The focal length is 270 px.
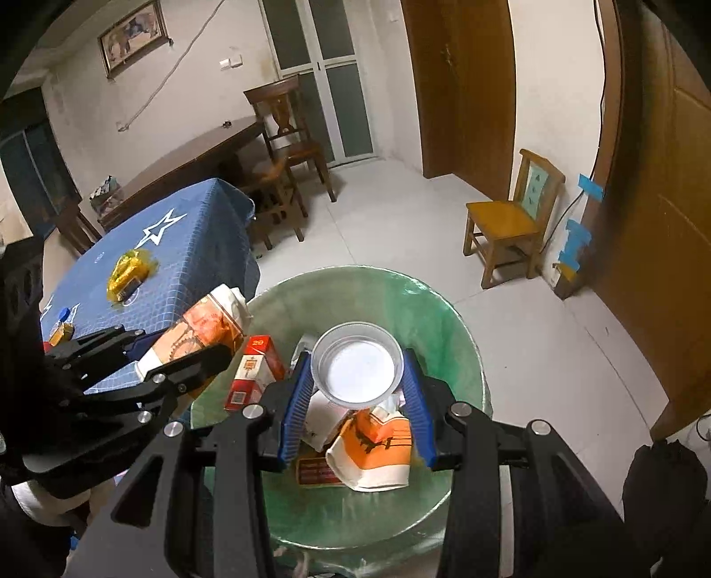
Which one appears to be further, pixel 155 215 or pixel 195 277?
pixel 155 215

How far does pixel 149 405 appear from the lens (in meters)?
0.087

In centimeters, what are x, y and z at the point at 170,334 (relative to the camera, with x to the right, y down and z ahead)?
(-11.4, 2.4, 13.6)

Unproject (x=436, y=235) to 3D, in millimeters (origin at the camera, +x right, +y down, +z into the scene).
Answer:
(403, -306, 1366)

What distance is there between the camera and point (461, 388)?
18.3cm

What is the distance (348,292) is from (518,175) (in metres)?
1.098

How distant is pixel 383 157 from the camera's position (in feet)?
7.313

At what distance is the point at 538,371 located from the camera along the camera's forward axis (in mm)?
775

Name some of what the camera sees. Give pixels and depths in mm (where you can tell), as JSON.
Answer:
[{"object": "dark wooden table", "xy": [186, 160], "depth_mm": 889}, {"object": "yellow wrapper", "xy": [128, 269], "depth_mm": 301}, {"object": "clear plastic cup", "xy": [357, 370]}, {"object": "bin", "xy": [445, 338], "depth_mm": 218}]

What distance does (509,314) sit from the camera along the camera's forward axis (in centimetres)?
95.9

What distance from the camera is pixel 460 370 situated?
19.3 centimetres

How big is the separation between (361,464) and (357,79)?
2.397 metres

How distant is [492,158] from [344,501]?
5.499ft

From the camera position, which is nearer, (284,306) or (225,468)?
(225,468)

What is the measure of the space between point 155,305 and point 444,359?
337 millimetres

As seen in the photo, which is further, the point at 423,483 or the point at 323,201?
the point at 323,201

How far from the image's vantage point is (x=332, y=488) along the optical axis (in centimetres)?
19.1

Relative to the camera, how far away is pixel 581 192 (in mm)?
658
